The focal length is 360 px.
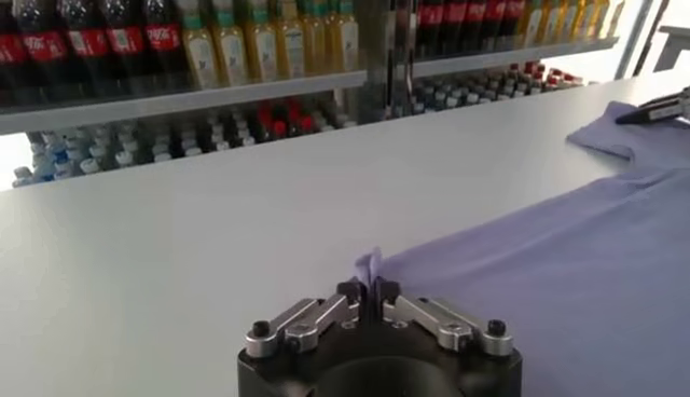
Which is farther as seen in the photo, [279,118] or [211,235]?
[279,118]

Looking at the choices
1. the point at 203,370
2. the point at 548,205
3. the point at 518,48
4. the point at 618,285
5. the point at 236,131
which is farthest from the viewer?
the point at 518,48

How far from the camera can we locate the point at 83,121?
75.7 cm

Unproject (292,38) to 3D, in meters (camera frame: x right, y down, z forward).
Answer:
(-0.125, -0.396, 0.846)

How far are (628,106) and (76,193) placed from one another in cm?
64.1

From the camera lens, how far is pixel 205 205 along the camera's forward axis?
1.019ft

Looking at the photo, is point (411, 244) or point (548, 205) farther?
point (548, 205)

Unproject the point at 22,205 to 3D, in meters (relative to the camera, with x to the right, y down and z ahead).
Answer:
(-0.287, 0.001, 0.313)

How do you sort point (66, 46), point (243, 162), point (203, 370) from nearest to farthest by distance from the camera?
point (203, 370)
point (243, 162)
point (66, 46)

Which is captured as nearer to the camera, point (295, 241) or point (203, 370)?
point (203, 370)

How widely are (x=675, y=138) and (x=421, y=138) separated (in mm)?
294

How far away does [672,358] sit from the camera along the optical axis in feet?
0.62

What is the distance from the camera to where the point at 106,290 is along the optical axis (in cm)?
23.1

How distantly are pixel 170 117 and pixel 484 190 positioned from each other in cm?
96.5

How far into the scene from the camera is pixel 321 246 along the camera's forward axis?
26.5 cm

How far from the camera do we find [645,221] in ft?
0.93

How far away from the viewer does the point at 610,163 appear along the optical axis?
363 millimetres

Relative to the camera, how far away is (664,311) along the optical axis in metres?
0.21

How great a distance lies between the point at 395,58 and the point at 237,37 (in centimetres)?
37.0

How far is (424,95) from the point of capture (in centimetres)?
119.3

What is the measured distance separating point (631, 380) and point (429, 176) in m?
0.21

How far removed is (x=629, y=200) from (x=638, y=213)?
18 millimetres

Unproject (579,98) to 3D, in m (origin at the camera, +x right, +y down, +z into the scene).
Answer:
(0.347, -0.156, 0.522)
